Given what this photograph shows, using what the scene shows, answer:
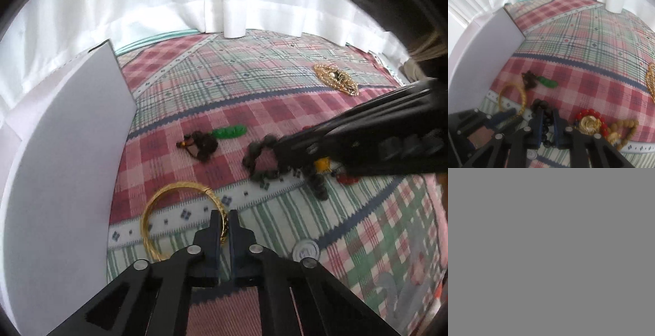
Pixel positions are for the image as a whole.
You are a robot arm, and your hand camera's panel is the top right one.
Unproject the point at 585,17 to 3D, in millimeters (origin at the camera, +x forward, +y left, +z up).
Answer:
(168, -84, 159)

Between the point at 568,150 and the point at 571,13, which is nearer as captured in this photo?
the point at 568,150

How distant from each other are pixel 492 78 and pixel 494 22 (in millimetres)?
117

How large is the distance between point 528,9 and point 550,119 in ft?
1.127

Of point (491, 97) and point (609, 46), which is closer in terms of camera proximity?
point (609, 46)

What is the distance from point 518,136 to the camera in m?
0.066

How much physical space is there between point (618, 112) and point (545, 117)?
108 mm

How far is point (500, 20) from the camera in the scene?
0.377 feet

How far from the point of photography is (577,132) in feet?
0.243

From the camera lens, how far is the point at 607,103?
114 millimetres

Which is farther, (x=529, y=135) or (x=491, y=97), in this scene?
(x=491, y=97)

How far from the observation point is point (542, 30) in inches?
7.26

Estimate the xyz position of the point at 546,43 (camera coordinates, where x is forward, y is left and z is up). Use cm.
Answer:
(16.8, 0.9, 7.9)

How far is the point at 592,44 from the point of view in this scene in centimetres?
14.5

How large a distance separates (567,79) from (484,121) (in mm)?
144

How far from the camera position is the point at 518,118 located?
0.134 metres

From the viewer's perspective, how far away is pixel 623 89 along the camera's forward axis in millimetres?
112
